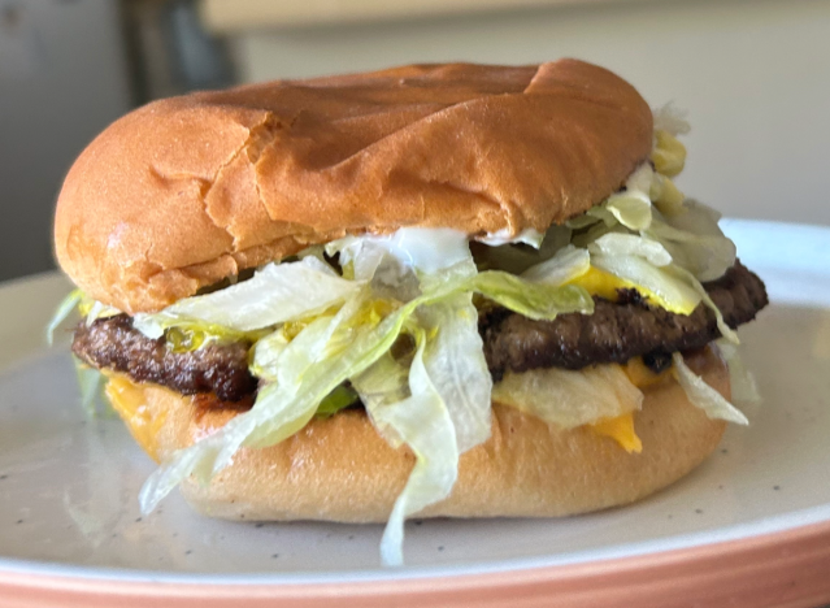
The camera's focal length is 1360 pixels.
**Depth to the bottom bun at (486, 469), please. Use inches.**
The bottom bun at (486, 469) sits about 8.8in away.

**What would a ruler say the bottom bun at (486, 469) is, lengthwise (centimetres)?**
About 9.4cm, I think.

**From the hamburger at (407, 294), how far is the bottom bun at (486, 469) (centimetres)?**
They're about 3.2cm apart.

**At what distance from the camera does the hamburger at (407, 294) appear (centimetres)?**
Depth: 22.6cm.

